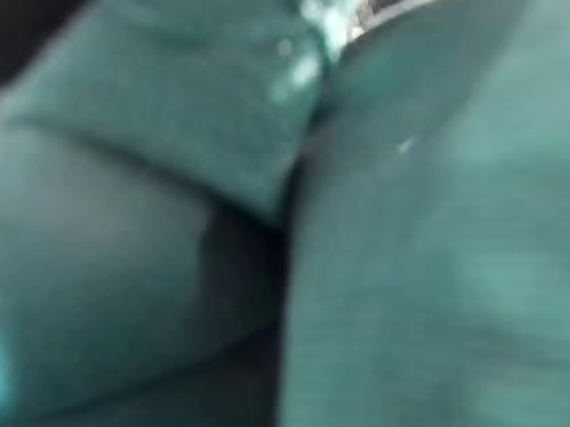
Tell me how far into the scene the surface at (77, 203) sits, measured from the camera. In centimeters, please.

9.2 centimeters

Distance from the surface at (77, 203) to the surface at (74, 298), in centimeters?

2.0 centimeters

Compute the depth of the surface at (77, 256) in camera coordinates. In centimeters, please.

8.8 centimeters

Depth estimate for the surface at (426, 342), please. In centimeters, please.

7.4 centimeters

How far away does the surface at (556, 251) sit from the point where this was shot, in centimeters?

6.9 centimeters

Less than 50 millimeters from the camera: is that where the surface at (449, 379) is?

no

